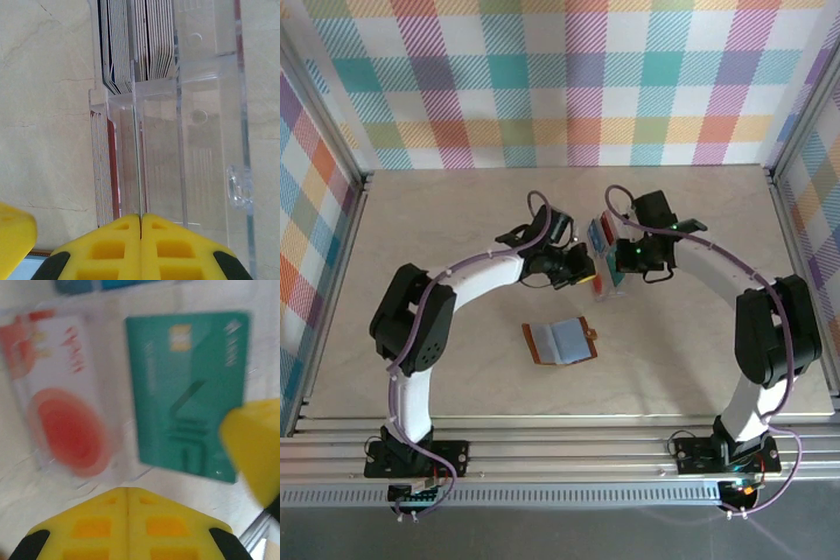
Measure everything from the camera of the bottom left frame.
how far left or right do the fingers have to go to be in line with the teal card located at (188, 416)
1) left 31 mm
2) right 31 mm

2) right 31 mm

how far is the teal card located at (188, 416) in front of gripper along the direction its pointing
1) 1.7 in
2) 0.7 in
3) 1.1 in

1) 1.7 in

